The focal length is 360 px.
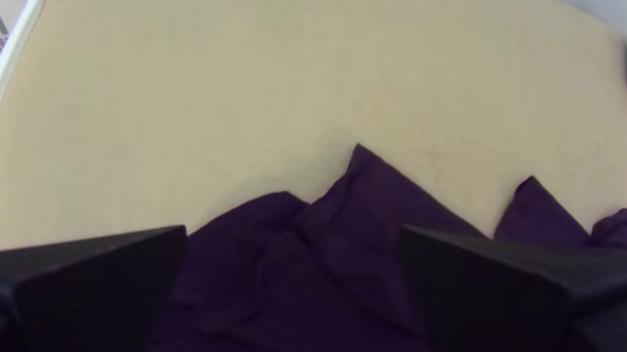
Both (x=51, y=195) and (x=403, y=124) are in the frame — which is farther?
(x=403, y=124)

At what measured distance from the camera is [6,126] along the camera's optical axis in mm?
242

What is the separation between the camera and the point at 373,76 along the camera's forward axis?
0.321 metres

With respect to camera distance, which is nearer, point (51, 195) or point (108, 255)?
point (108, 255)

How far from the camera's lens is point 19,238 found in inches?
8.53

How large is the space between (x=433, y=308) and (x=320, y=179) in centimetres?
19.5

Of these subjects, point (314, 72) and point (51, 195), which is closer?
point (51, 195)

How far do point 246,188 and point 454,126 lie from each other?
20.0cm

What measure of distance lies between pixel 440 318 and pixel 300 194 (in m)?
0.194

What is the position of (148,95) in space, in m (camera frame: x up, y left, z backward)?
(0.067, 0.140, -0.277)

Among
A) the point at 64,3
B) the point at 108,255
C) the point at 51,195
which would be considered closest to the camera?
the point at 108,255

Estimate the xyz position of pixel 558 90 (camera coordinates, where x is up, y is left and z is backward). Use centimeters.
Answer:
(10.1, -31.6, -37.1)

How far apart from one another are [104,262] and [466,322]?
8.1 centimetres

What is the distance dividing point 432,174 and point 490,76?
0.153m

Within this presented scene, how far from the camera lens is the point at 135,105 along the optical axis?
27.2cm

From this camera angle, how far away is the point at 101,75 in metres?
0.275

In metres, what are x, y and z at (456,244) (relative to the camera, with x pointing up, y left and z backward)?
(-0.017, -0.034, -0.080)

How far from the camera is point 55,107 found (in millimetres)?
258

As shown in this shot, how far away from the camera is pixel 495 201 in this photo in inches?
11.87

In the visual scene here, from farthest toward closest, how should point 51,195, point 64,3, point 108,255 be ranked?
1. point 64,3
2. point 51,195
3. point 108,255

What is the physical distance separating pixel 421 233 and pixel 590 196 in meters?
0.374

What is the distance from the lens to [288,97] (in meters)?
0.298

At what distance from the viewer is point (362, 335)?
240 mm
